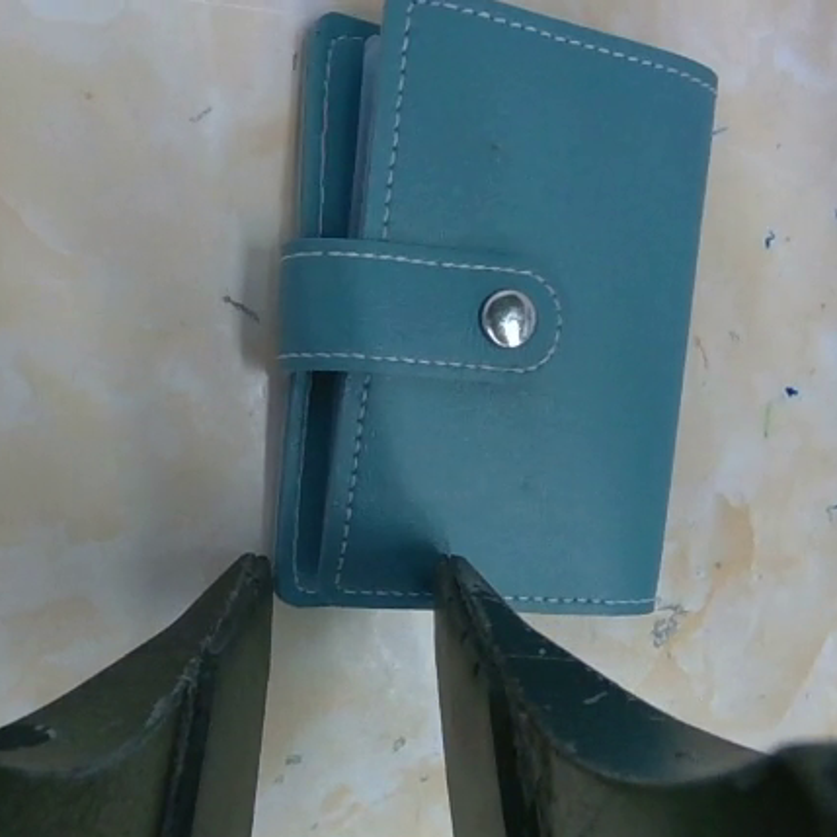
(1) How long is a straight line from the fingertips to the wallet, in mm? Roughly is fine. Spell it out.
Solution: sixty millimetres
